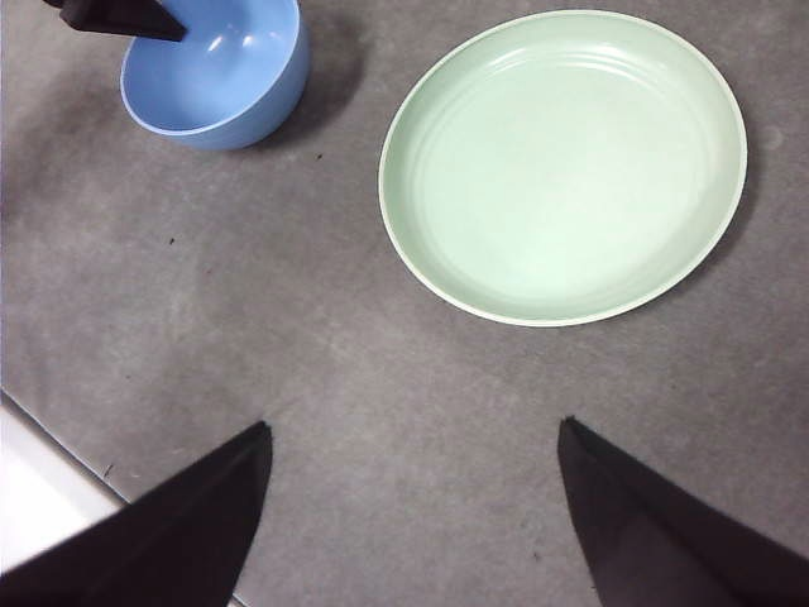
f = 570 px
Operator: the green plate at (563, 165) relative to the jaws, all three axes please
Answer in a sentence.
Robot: To touch the green plate at (563, 165), the robot must shift its gripper 88 mm to the right, 25 mm up and 244 mm forward.
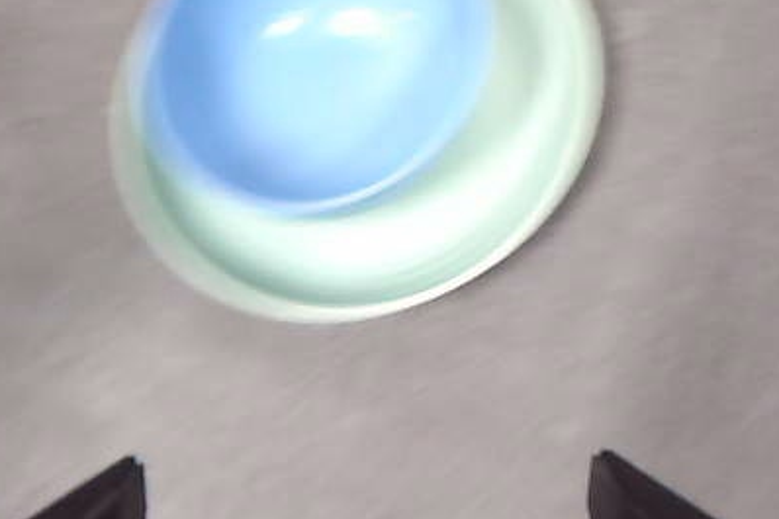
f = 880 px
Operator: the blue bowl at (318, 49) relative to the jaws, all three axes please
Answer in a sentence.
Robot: To touch the blue bowl at (318, 49), the robot must shift its gripper 23 mm to the left, 20 mm up and 316 mm forward.
